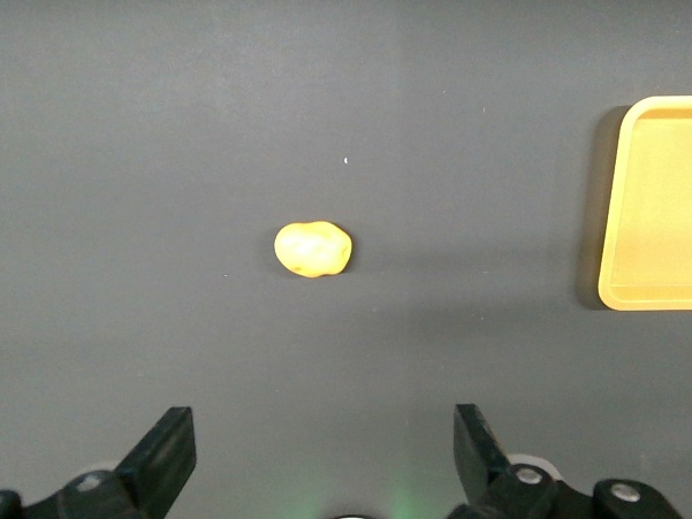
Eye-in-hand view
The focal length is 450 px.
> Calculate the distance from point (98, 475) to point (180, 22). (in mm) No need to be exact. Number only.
548
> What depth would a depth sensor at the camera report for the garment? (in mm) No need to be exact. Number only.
not in the image
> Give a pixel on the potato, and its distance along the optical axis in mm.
(313, 247), 528 millimetres
